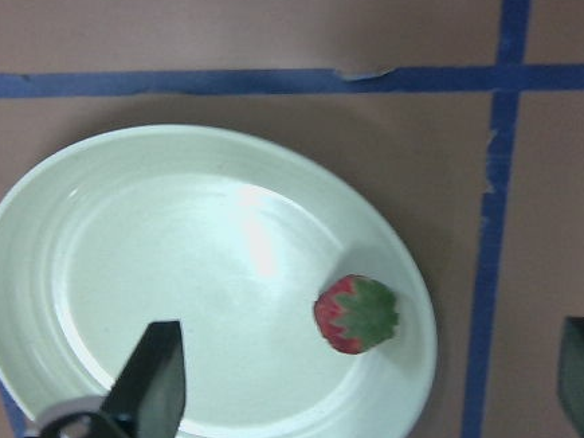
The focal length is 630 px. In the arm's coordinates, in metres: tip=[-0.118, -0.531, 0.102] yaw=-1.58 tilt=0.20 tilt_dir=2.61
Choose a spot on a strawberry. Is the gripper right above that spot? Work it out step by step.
Strawberry: at (355, 312)
Spot straight below the gripper: (384, 185)
Offset right in the picture ≈ -0.011 m
Offset up in the picture ≈ -0.048 m
Picture right, in the arm's axes = (cos(yaw), sin(yaw)) = (cos(-1.58), sin(-1.58)) = (-0.009, -1.000)
Picture up, in the arm's axes = (-sin(yaw), cos(yaw)) = (1.000, -0.009)
Move = offset right × picture right + offset up × picture up = -0.011 × (-0.009, -1.000) + (-0.048) × (1.000, -0.009) = (-0.048, 0.011) m
Target = tip + move = (-0.118, -0.531) + (-0.048, 0.011) = (-0.166, -0.520) m
Length of the move = √((-0.048)² + 0.011²) = 0.049 m
Lined up (within 0.02 m)? 0.049 ≥ 0.02, so no
